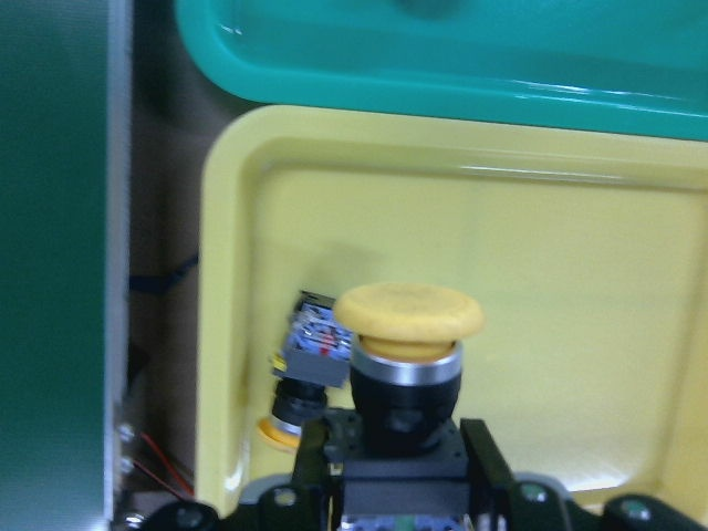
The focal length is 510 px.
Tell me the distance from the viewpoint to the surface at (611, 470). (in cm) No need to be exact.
It's roughly 34 cm from the lens.
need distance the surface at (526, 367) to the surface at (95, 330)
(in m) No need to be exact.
Close to 0.24 m.
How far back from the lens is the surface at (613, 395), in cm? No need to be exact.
The surface at (613, 395) sits about 33 cm away.
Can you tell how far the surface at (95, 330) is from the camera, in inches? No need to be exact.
Its depth is about 7 in.
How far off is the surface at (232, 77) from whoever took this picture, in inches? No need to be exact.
Approximately 9 in.
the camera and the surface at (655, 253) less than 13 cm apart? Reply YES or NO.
NO
